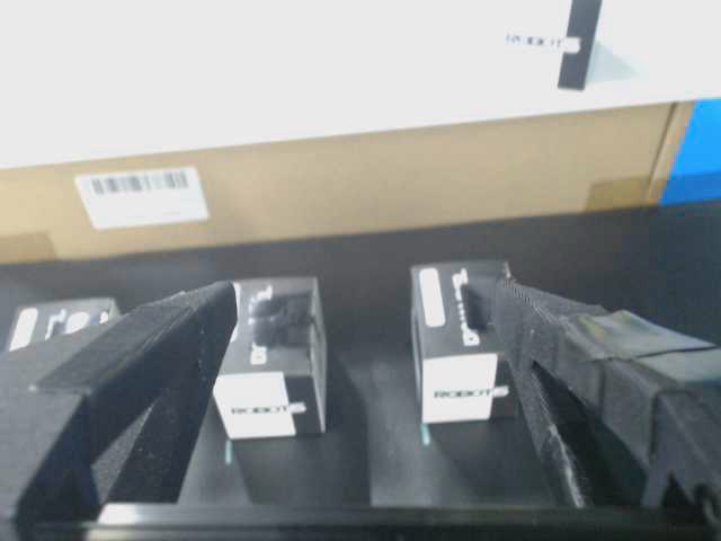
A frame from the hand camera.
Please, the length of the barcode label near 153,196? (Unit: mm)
69 mm
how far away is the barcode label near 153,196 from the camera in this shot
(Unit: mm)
431 mm
